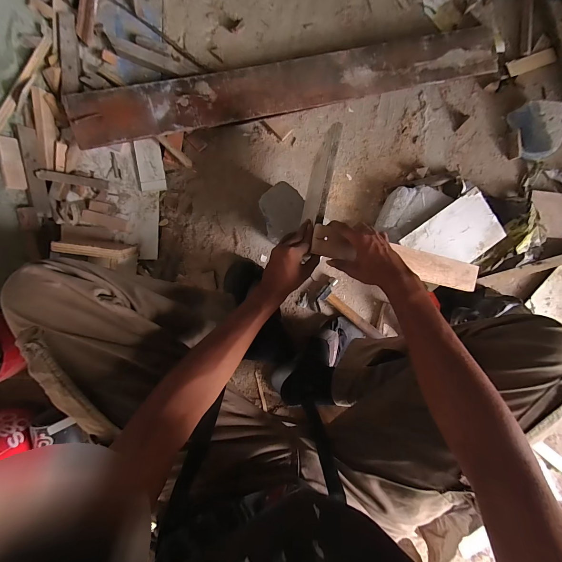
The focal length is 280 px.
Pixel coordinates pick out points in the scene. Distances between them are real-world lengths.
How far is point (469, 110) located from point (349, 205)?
434mm

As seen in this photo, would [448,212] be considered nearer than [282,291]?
No

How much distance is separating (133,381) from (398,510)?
0.39 metres

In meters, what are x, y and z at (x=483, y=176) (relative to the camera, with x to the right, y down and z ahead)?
(0.561, -0.289, 0.770)

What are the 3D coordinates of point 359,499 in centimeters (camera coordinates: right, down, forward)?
(10.6, 29.6, 37.7)

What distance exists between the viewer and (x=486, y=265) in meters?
0.76

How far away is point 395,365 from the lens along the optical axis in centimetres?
46.1

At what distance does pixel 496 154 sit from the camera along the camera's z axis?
763mm

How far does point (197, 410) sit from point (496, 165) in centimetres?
94.8

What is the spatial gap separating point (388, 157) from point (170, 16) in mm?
639

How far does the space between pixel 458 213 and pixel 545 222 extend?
0.30 m

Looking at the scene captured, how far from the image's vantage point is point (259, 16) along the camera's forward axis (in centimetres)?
69.8

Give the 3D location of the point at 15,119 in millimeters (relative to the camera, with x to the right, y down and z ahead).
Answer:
(-552, -336, 577)

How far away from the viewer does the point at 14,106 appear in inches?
22.53

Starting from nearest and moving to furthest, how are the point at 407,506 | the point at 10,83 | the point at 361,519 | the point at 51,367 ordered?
the point at 361,519 → the point at 51,367 → the point at 407,506 → the point at 10,83

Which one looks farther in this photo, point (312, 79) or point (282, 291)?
point (312, 79)

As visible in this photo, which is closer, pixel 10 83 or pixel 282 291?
pixel 282 291

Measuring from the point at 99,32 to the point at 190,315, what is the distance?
701mm

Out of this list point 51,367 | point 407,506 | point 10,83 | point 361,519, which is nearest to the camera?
point 361,519

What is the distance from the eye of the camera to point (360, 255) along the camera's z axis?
1.488ft

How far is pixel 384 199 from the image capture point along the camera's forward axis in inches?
29.16

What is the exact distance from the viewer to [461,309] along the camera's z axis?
0.65 m

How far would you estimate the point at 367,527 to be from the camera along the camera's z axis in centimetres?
27.8
